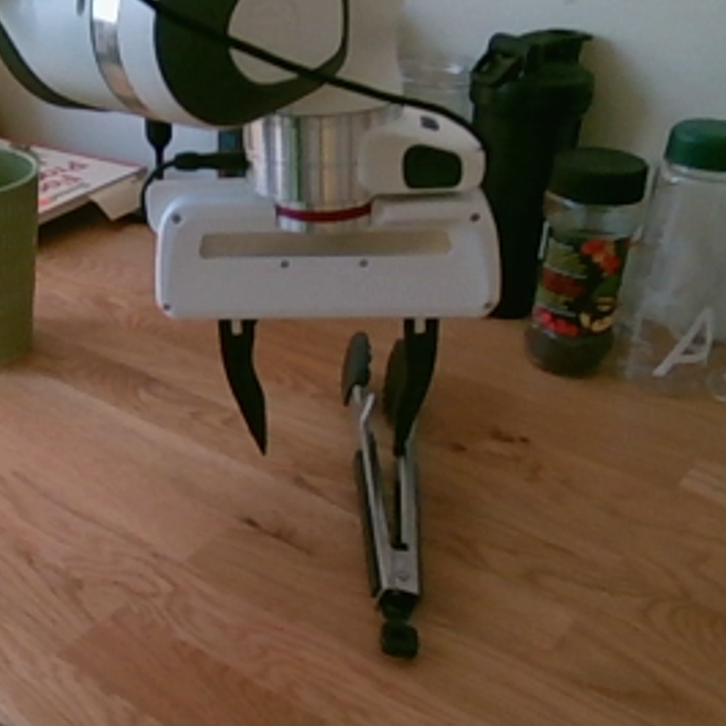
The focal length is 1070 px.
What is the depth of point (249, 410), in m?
0.670
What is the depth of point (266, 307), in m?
0.627
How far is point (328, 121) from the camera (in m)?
0.546
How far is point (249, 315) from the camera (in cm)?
63.3
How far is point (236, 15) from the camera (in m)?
0.461
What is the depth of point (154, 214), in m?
0.625
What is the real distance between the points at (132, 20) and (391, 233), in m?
0.199
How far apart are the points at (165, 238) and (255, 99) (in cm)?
14.5
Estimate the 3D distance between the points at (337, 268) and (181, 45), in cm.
18.6
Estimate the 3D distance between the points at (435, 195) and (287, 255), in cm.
8.9
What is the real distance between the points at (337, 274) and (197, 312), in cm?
8.6
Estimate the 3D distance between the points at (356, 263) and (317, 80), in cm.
12.6
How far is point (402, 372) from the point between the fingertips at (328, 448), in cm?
7.6
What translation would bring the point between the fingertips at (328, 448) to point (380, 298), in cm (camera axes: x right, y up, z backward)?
2.2, 8.7, 7.3
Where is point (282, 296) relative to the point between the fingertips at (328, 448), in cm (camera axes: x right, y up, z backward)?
-3.4, 9.0, 6.5
